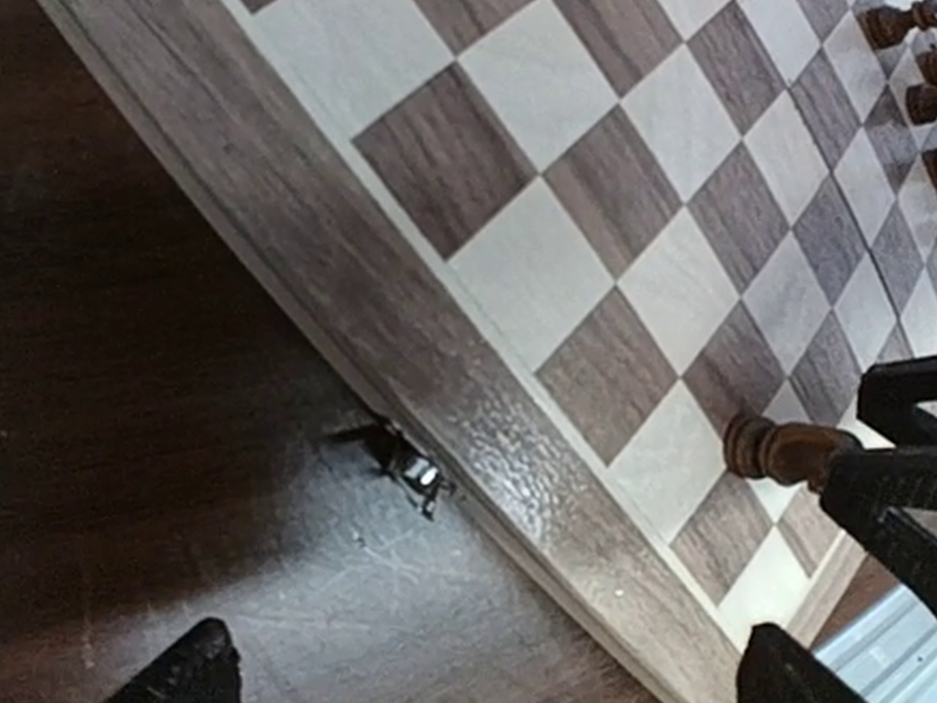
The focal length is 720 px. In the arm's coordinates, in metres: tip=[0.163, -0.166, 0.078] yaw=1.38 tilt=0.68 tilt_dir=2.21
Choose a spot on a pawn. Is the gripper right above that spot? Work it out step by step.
Pawn: pixel (884, 24)
Where the gripper would land: (338, 542)
Gap right in the image ≈ 0.178 m
Gap up in the image ≈ 0.158 m
Image right, in the arm's axes = (cos(yaw), sin(yaw)) = (cos(1.38), sin(1.38)) = (0.190, 0.982)
Image up, in the arm's axes = (-sin(yaw), cos(yaw)) = (-0.982, 0.190)
Move = gap right × image right + gap up × image up = 0.178 × (0.190, 0.982) + 0.158 × (-0.982, 0.190) = (-0.121, 0.205) m
New position = tip + move = (0.163, -0.166) + (-0.121, 0.205) = (0.042, 0.039) m
Distance to move = √((-0.121)² + 0.205²) = 0.238 m
Lined up (within 0.02 m)? 0.238 ≥ 0.02, so no
